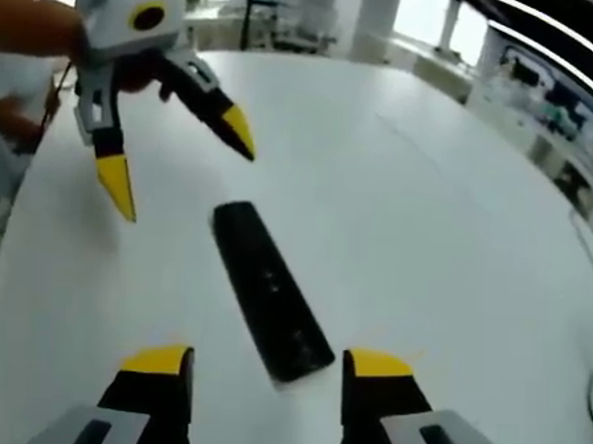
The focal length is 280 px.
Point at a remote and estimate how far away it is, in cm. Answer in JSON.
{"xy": [272, 291], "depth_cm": 18.3}
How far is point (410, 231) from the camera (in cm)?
26.3
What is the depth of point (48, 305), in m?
0.155
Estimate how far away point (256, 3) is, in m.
1.458
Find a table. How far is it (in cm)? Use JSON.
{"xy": [436, 218], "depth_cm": 28.4}
